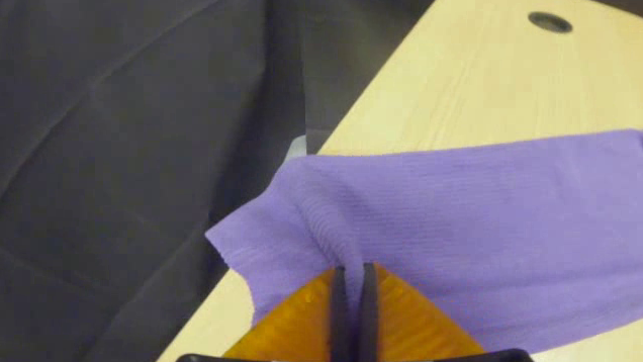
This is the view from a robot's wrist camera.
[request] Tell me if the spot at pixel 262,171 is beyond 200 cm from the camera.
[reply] no
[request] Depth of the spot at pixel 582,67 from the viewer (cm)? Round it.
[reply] roughly 24 cm
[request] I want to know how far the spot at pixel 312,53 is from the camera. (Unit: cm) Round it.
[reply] roughly 81 cm
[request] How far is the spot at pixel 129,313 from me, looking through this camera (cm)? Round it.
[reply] roughly 61 cm
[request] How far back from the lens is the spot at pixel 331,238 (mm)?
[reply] roughly 156 mm
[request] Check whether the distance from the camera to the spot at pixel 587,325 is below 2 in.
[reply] no
